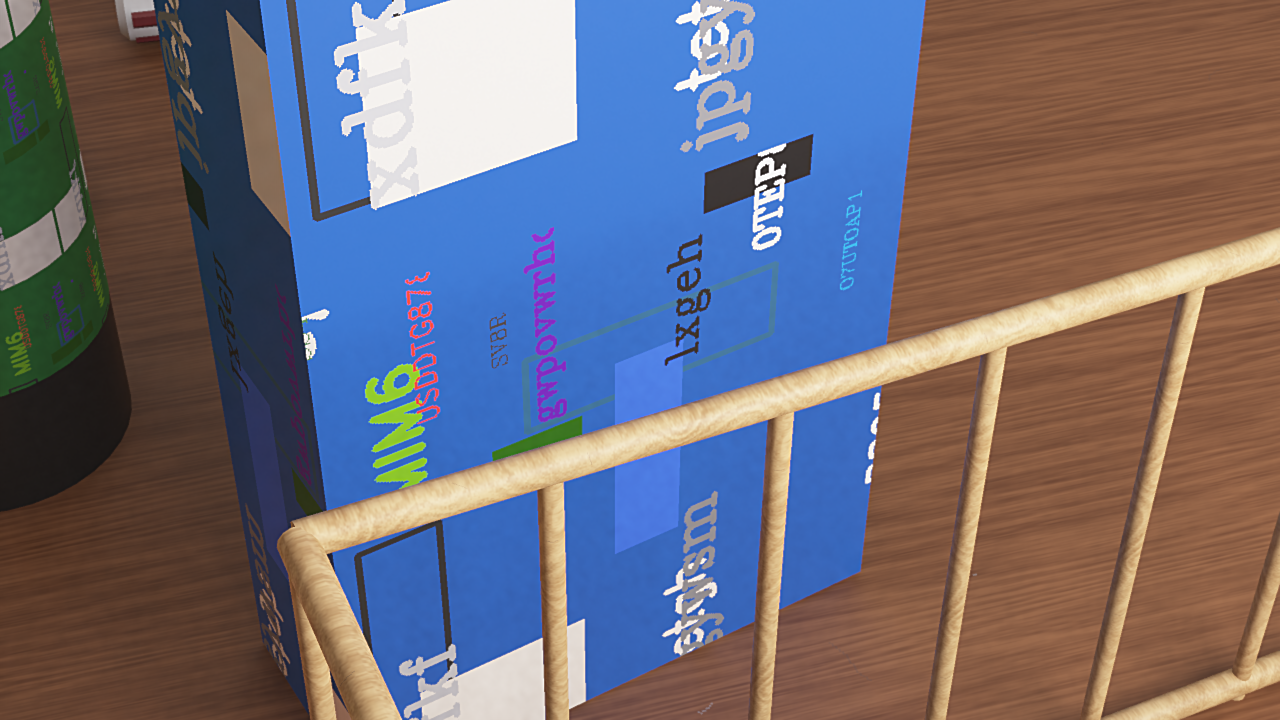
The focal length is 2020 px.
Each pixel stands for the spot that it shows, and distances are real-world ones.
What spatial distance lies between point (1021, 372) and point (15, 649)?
11.59 inches

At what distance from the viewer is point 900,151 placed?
1.469 ft

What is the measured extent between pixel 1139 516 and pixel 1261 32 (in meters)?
0.368

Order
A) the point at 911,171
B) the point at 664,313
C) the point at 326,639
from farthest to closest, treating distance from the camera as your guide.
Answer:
the point at 911,171 > the point at 664,313 > the point at 326,639

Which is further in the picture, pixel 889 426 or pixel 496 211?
pixel 889 426

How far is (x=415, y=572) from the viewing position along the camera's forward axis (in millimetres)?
440

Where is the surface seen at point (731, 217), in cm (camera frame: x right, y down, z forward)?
(2.0, -3.0, 43.0)

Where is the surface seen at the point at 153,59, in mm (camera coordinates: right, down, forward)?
(-175, -108, 728)

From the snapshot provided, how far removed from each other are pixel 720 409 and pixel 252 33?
0.104 meters

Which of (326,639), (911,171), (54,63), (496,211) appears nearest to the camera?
(326,639)

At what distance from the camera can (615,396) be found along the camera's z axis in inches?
17.44

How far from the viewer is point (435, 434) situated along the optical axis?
41.9cm

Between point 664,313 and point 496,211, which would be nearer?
point 496,211

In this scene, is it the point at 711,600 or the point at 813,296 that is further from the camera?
the point at 711,600

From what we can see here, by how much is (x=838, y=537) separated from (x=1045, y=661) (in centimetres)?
6.1

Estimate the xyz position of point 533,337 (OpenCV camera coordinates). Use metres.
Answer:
(-0.022, -0.005, 0.418)

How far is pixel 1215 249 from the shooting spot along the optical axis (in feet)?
1.297

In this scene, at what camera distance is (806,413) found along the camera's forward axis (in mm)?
484

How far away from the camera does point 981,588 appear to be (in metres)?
0.534

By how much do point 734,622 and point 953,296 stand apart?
0.517ft

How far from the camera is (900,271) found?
637 mm

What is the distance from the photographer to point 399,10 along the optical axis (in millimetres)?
353

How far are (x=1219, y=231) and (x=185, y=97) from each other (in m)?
0.378
